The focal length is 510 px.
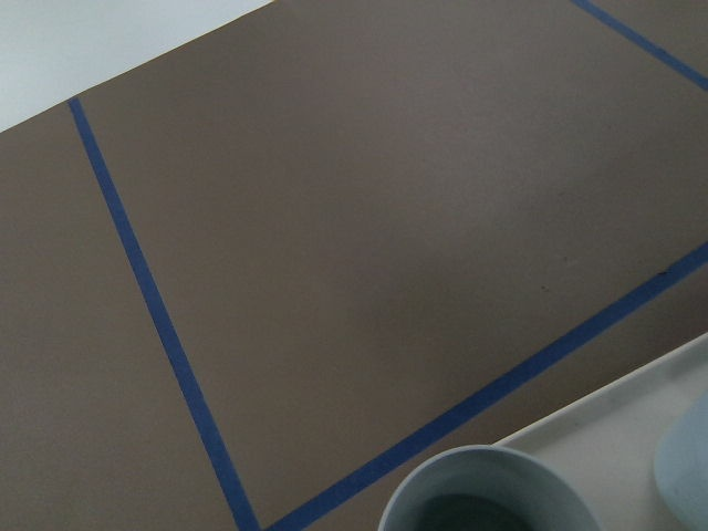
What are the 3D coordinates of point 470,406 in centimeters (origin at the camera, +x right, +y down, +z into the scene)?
(6.2, 7.4, 27.5)

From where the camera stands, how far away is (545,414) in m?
0.267

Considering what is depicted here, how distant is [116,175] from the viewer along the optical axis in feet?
1.294

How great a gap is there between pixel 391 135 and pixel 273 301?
0.151m

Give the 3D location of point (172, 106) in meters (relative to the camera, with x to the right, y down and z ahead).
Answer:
(-0.150, -0.133, 0.424)

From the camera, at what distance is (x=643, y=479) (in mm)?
245

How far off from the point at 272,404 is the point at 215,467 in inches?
1.73

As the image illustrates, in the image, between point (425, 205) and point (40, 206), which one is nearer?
point (425, 205)

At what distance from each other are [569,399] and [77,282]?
31.6cm

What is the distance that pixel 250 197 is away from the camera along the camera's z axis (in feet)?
1.199

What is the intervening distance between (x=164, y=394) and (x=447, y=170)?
0.231 m

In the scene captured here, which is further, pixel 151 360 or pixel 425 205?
pixel 425 205

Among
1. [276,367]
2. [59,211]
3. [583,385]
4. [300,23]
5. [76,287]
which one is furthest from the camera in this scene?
[300,23]

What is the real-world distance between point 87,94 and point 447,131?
31.3 centimetres

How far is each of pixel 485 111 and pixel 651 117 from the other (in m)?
0.111

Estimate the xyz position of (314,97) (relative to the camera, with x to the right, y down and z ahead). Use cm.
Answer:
(-3.1, -13.5, 40.6)

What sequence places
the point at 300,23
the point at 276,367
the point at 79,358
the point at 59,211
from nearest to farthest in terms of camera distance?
the point at 276,367 → the point at 79,358 → the point at 59,211 → the point at 300,23

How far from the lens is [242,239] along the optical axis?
13.72 inches

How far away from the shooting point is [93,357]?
12.58 inches

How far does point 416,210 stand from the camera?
0.341m

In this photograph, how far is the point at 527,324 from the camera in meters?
0.292

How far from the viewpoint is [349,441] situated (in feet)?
0.899

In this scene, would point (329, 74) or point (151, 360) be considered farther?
point (329, 74)
